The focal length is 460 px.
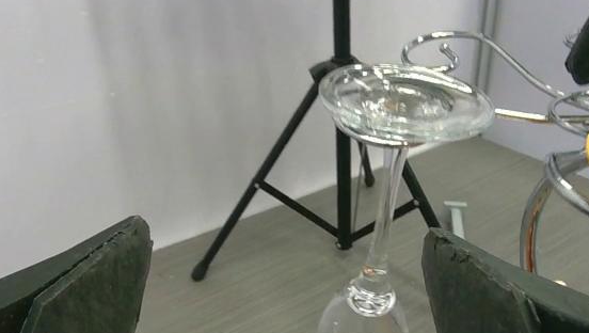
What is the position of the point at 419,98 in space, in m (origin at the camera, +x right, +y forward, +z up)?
(0.049, 0.179, 0.026)

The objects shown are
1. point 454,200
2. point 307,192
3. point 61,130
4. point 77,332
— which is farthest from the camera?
point 307,192

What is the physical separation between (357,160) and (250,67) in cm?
29.3

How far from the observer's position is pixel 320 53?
2.436 ft

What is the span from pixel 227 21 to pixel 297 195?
31.1 cm

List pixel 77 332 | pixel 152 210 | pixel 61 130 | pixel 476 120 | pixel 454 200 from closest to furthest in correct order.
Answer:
pixel 77 332 → pixel 476 120 → pixel 61 130 → pixel 152 210 → pixel 454 200

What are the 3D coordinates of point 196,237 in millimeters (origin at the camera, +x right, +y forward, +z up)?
(-149, 700, -108)

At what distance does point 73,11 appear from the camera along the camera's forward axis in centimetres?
54.2

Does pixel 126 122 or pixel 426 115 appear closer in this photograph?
pixel 426 115

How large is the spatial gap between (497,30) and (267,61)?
0.495 m

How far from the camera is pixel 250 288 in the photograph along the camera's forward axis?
589 millimetres

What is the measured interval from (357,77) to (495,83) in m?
0.842

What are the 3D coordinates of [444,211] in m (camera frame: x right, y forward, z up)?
(0.225, 0.687, -0.068)

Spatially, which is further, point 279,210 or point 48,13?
point 279,210

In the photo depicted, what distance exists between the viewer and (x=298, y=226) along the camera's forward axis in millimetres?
707

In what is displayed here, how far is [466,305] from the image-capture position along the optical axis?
0.110 meters

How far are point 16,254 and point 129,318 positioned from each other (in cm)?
57.2

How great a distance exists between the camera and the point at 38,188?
1.922 ft

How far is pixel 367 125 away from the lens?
16.9 centimetres

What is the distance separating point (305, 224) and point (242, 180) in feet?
0.411

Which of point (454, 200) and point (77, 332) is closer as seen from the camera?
point (77, 332)

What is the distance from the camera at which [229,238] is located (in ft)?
2.269

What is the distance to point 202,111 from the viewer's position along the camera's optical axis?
669 mm
